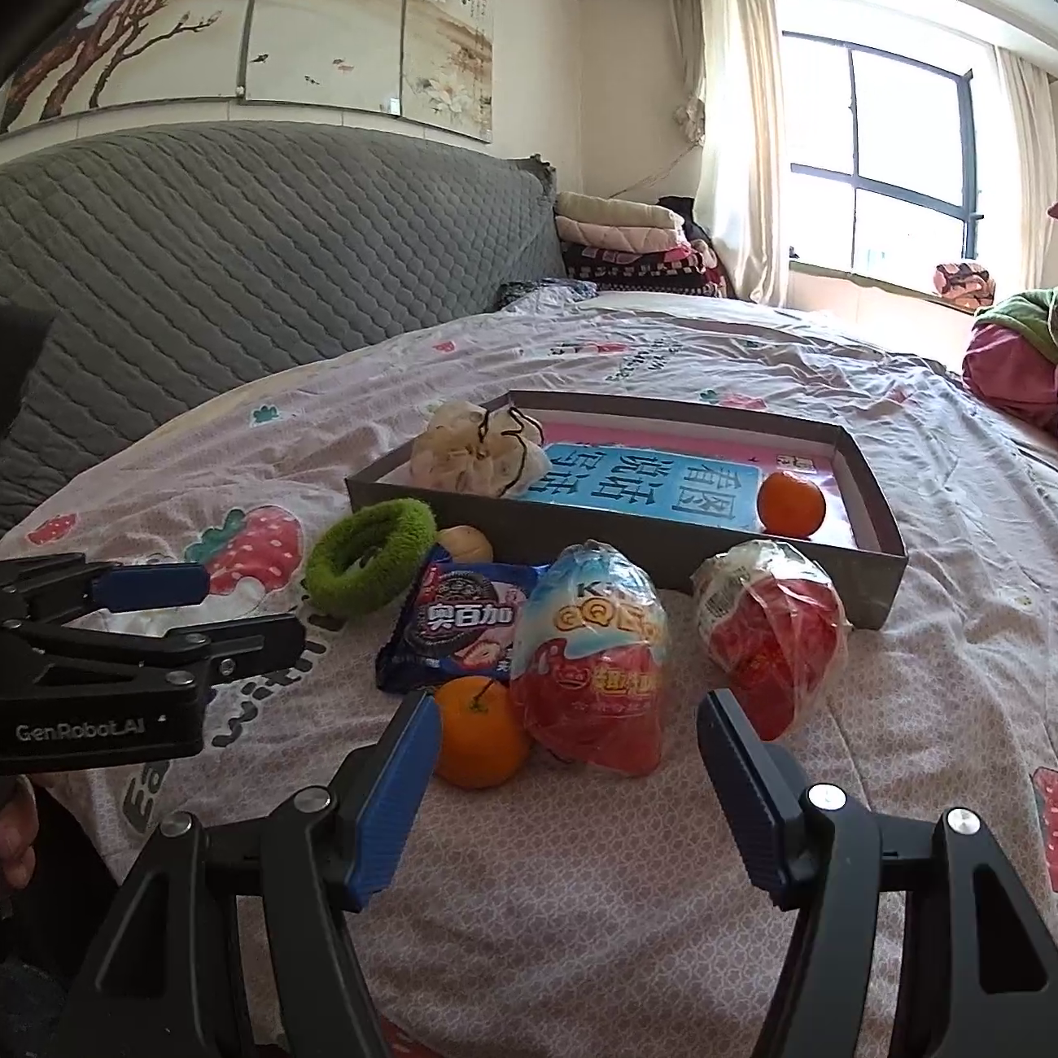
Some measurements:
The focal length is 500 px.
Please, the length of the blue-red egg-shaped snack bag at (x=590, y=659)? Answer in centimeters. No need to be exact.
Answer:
Approx. 8 centimeters
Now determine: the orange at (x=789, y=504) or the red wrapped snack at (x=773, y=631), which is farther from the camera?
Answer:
The orange
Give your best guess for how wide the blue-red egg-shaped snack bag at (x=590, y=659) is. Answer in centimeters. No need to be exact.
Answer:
Approx. 5 centimeters
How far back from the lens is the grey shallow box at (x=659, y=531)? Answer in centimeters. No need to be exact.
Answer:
Approx. 22 centimeters
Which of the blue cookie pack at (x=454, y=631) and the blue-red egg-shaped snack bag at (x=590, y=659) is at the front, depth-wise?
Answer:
The blue-red egg-shaped snack bag
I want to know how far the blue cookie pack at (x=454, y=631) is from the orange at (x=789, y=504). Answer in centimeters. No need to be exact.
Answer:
Approx. 18 centimeters
